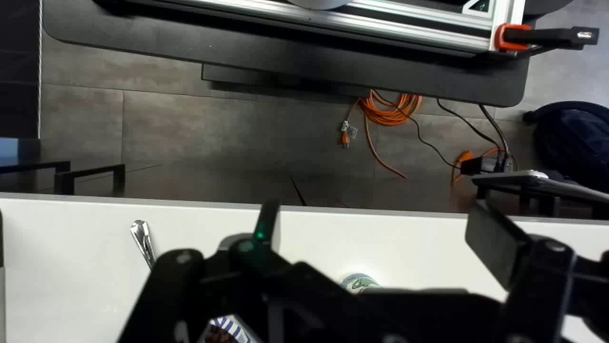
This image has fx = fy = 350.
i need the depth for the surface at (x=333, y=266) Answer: 45.2 centimeters.
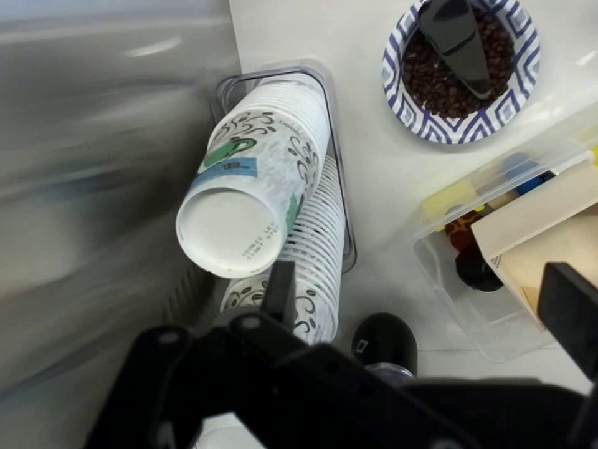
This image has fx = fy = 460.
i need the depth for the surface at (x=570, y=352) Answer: 13.4 centimeters.
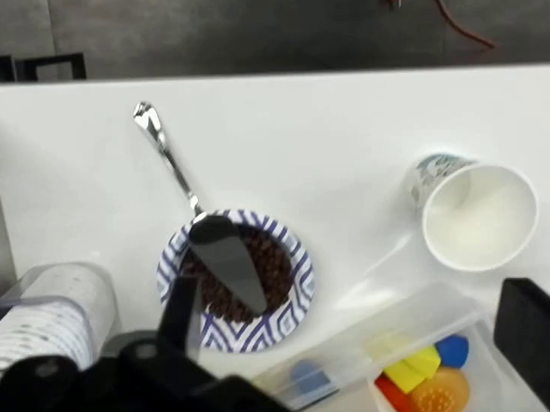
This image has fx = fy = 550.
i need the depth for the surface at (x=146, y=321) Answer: 57.5 centimeters.
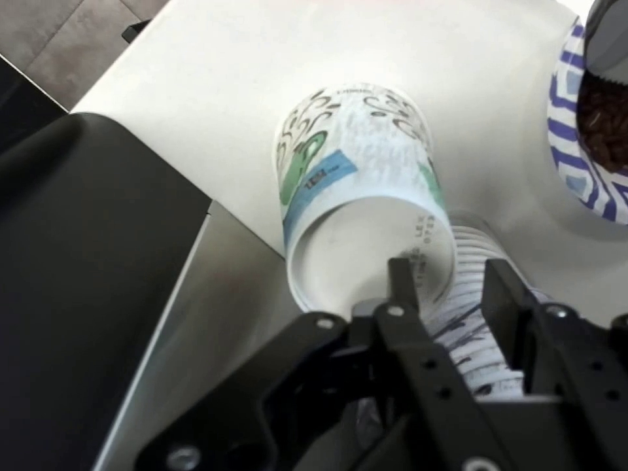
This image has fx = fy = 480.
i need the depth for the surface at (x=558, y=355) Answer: 9.6 centimeters.
